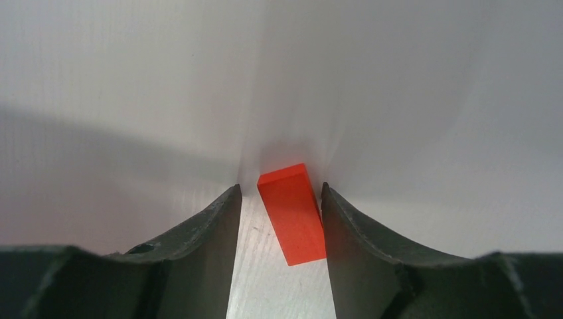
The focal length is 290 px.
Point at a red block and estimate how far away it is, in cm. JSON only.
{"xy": [284, 185], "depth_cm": 13.8}
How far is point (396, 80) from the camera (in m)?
0.129
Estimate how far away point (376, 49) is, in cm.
12.6
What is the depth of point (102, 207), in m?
0.163
